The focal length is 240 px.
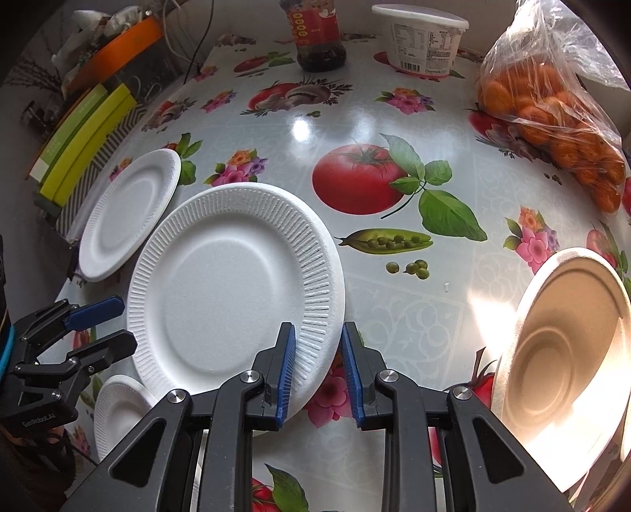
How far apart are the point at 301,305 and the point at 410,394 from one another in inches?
3.19

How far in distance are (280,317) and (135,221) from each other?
0.196m

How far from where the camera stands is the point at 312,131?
19.2 centimetres

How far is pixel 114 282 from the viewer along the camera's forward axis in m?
0.188

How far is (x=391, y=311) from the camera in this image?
0.425 feet

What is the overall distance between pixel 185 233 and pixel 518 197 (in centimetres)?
26.6

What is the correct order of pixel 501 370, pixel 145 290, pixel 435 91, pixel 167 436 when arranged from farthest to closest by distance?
pixel 435 91 → pixel 145 290 → pixel 501 370 → pixel 167 436

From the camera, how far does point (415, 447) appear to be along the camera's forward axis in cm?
4.5

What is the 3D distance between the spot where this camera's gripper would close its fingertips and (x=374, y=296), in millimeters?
38

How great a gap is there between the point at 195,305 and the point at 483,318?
187 millimetres

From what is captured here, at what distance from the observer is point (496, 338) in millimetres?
110

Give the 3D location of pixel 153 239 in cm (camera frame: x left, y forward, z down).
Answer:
(13.6, 17.0, -2.4)

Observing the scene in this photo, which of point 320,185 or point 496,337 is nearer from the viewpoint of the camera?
point 496,337

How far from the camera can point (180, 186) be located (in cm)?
20.6

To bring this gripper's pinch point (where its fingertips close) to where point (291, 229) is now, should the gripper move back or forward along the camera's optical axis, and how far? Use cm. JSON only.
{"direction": "forward", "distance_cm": 1.9}

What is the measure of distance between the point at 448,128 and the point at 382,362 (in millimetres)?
204

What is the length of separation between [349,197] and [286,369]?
0.385ft

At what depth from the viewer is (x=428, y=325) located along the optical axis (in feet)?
0.401

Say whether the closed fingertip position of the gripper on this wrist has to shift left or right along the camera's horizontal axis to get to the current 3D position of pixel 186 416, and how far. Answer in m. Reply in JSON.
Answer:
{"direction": "left", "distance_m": 0.042}

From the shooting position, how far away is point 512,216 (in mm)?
130

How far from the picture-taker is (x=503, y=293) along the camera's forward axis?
117 millimetres

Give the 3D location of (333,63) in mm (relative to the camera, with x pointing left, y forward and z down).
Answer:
(-23, 227, -261)

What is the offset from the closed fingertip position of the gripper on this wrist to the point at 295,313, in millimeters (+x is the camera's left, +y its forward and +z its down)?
(12, 6, -11)

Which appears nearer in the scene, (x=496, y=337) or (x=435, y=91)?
(x=496, y=337)

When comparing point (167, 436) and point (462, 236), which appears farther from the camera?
point (462, 236)

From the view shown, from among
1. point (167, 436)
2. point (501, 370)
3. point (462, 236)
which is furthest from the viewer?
point (462, 236)

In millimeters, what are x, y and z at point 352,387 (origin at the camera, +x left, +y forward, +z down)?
(-14, 80, 43)
